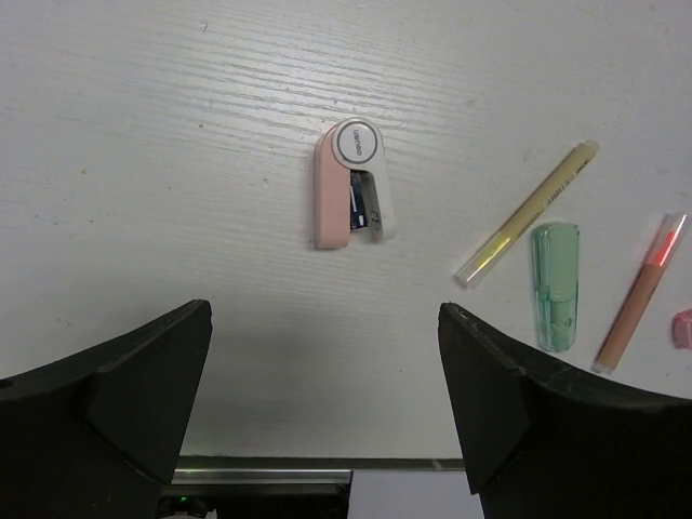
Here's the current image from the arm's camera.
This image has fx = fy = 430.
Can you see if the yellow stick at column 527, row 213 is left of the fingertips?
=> nope
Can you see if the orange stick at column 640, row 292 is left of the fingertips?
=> nope
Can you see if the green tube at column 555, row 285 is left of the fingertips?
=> nope
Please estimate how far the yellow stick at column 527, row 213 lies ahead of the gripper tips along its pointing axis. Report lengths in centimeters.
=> 10.6 cm
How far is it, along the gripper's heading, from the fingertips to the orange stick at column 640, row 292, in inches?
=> 3.3 in
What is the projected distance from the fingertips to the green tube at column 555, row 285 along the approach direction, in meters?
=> 0.076 m
